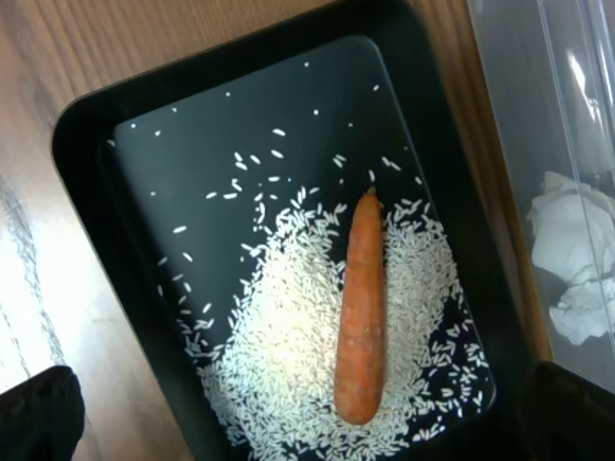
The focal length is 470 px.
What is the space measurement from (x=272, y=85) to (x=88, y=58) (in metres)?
0.098

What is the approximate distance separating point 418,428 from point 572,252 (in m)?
0.142

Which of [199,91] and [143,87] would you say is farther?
[199,91]

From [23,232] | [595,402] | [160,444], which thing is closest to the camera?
[595,402]

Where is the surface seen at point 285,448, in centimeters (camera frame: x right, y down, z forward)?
(-1.3, 13.3, 28.5)

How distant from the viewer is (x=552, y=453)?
8.7 cm

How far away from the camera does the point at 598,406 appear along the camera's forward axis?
0.244ft

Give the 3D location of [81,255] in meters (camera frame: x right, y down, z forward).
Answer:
(-0.125, 0.014, 0.255)

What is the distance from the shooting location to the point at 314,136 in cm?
26.4

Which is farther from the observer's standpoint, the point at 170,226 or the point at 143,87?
the point at 170,226

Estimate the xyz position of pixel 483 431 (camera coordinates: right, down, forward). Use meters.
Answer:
(0.112, 0.128, 0.301)

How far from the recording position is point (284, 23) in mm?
217

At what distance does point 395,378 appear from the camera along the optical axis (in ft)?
0.952

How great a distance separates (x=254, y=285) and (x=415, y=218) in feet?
0.338

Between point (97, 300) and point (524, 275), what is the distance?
0.259 metres

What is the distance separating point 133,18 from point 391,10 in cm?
13.5

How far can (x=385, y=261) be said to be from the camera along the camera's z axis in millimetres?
279

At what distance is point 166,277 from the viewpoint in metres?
0.261

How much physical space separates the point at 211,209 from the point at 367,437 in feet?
0.560

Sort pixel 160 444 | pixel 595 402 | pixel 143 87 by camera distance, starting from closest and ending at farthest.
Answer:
pixel 595 402, pixel 143 87, pixel 160 444

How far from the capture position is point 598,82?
11.40 inches

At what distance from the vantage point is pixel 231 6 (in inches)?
9.82
